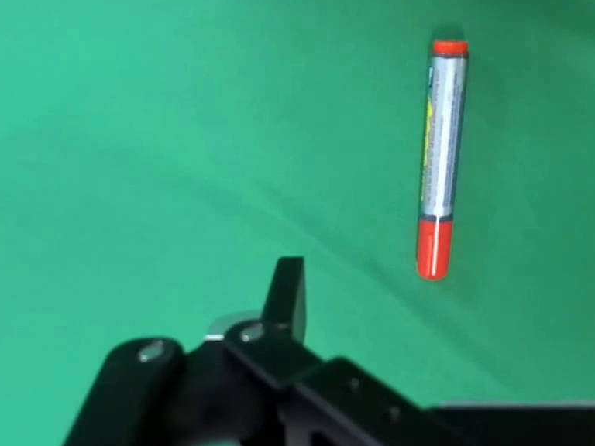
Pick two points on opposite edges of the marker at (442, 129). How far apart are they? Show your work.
True size: about 13.0 cm
Edges: (430, 280), (450, 41)
Size in pixels = sqrt((450 - 430)^2 + (280 - 41)^2) = 240 px
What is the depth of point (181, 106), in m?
0.297
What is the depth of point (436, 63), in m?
0.281
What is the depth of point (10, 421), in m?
0.369
